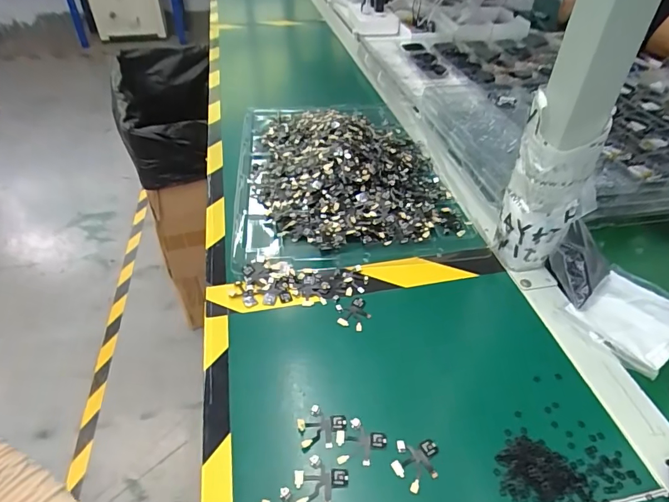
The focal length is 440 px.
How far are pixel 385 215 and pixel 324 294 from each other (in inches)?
5.00

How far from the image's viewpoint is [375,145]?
600 mm

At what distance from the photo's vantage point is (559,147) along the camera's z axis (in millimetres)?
362

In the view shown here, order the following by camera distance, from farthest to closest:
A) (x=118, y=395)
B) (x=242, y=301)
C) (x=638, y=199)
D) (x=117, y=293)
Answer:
1. (x=117, y=293)
2. (x=118, y=395)
3. (x=638, y=199)
4. (x=242, y=301)

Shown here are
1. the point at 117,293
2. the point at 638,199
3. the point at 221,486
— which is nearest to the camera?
the point at 221,486

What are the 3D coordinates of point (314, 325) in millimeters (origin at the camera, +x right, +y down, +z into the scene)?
(-18, 67, 393)

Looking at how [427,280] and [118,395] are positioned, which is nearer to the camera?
[427,280]

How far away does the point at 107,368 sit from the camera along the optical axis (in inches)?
49.16

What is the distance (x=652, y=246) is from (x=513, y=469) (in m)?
0.463

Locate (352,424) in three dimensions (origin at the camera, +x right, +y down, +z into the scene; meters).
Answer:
(0.013, 0.128, 0.321)

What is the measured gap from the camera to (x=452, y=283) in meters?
0.440

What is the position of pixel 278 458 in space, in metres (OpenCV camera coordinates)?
(-0.039, 0.144, 0.303)

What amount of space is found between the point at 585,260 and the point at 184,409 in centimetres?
104.6

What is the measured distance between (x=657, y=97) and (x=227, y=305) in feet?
2.473

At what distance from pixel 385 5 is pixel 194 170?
0.646m

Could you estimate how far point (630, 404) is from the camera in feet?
1.115

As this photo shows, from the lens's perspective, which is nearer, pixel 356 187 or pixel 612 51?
pixel 612 51

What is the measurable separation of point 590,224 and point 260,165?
1.365ft

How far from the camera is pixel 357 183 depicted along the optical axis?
20.77 inches

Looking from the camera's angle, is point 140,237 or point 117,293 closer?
point 117,293

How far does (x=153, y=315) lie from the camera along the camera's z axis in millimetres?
1431

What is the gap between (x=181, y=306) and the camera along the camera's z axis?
1.397 metres

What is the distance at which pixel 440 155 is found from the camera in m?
0.619
